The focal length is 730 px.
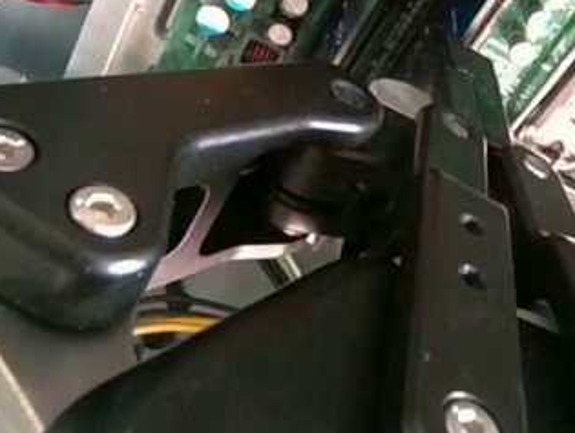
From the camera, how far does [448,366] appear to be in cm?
7.1

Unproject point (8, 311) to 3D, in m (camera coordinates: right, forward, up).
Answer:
(-0.027, 0.076, -0.009)

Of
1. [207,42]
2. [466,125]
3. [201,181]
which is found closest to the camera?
[201,181]

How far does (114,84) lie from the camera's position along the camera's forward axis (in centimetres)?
9.4

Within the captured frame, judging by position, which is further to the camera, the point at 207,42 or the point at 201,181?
the point at 207,42

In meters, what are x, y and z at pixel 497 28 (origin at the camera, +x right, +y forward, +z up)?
(0.053, 0.174, 0.047)

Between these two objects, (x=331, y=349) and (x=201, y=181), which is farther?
(x=201, y=181)

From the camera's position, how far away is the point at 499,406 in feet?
0.229

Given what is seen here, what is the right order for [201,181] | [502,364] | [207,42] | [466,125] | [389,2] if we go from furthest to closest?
[207,42]
[389,2]
[466,125]
[201,181]
[502,364]

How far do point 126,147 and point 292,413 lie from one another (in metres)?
0.036

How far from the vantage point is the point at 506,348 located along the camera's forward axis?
7.7cm

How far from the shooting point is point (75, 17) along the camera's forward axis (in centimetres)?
20.4

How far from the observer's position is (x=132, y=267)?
0.074 meters

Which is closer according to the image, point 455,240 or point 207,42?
point 455,240

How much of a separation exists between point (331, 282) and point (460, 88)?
66 millimetres

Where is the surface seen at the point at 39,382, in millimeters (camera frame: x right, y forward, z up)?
(-22, 72, -15)

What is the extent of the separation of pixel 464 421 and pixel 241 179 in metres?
0.059

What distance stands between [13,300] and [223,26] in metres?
0.115

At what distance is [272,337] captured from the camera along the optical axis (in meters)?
0.077

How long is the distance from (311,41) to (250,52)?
17 millimetres

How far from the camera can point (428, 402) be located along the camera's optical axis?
67mm

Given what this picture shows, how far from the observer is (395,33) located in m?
0.170
